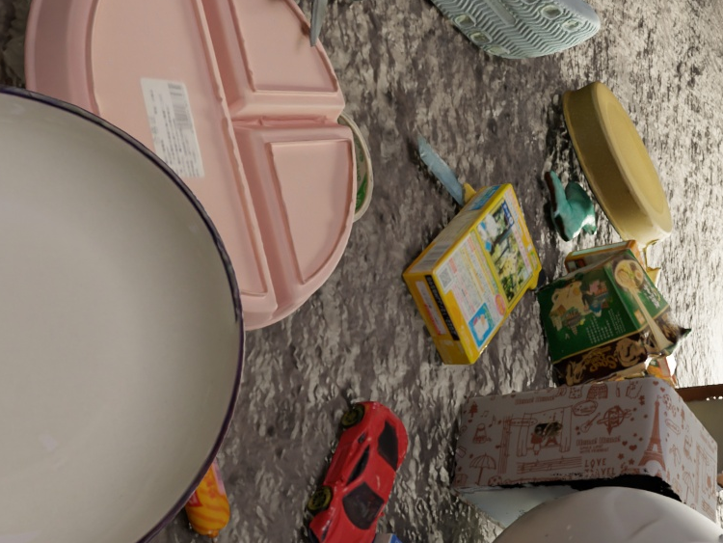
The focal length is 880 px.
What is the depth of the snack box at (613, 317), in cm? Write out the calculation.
Edges: (556, 384), (689, 328)
True size ~ 14.1 cm
Size in pixels = sqrt((689 - 556)**2 + (384 - 328)**2) = 144 px
Distance = focal length * true size / size in pixels = 880 * 14.1 / 144 = 86.2 cm
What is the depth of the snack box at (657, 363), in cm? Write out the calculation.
Edges: (602, 245), (674, 385)
True size ~ 16.6 cm
Size in pixels = sqrt((674 - 602)**2 + (385 - 245)**2) = 157 px
Distance = focal length * true size / size in pixels = 880 * 16.6 / 157 = 93.0 cm
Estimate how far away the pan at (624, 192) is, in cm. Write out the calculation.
Edges: (570, 90), (655, 279)
True size ~ 23.2 cm
Size in pixels = sqrt((655 - 570)**2 + (279 - 90)**2) = 207 px
Distance = focal length * true size / size in pixels = 880 * 23.2 / 207 = 98.6 cm
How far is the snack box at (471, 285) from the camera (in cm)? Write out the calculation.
Edges: (509, 184), (445, 363)
True size ~ 15.3 cm
Size in pixels = sqrt((509 - 445)**2 + (363 - 184)**2) = 190 px
Distance = focal length * true size / size in pixels = 880 * 15.3 / 190 = 70.9 cm
